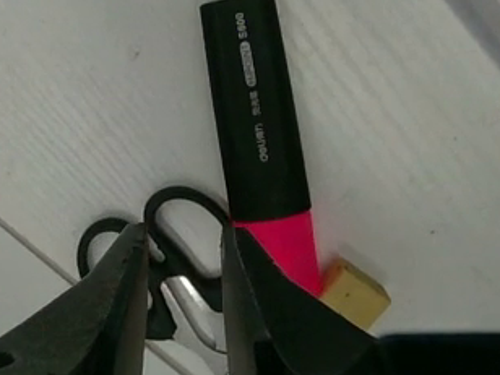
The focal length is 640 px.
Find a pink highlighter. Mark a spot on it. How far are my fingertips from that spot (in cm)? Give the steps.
Where the fingertips would meet: at (183, 241), depth ≈ 14.9 cm
Pink highlighter: at (257, 127), depth ≈ 20.5 cm
Ahead = object depth − fingertip depth = 20.5 − 14.9 = 5.6 cm
Right of the fingertips ≈ 2.3 cm
Down from the fingertips ≈ -2.8 cm
Distance = √(ahead² + right² + down²) = √(5.6² + 2.3² + (-2.8)²) = 6.7 cm
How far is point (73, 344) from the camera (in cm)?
8.3
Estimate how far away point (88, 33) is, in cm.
21.3
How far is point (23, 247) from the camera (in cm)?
23.3
